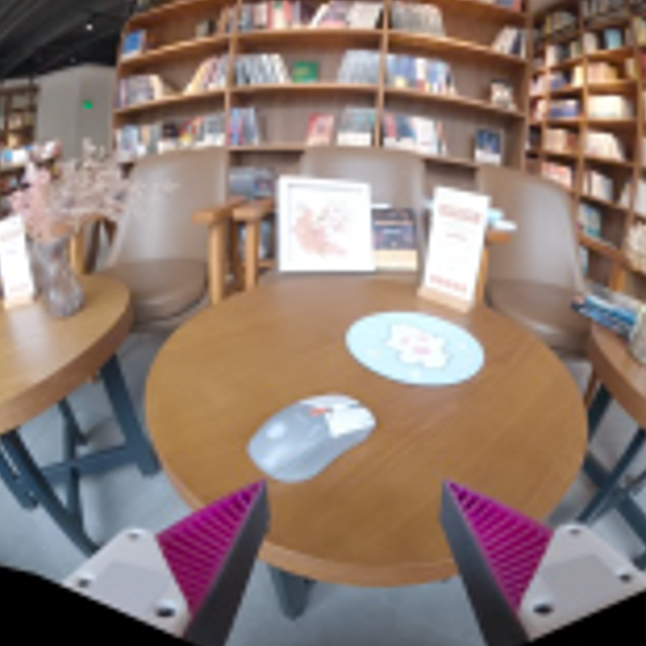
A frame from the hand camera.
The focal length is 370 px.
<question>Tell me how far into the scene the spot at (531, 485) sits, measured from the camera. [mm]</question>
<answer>281 mm.</answer>
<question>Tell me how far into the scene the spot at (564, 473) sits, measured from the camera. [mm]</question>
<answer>289 mm.</answer>
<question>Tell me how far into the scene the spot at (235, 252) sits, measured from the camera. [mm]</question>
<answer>1443 mm.</answer>
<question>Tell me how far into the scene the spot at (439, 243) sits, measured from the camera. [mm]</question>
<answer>638 mm.</answer>
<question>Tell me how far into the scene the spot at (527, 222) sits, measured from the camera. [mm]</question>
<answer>1176 mm.</answer>
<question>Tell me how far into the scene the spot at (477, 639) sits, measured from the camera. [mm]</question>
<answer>477 mm.</answer>
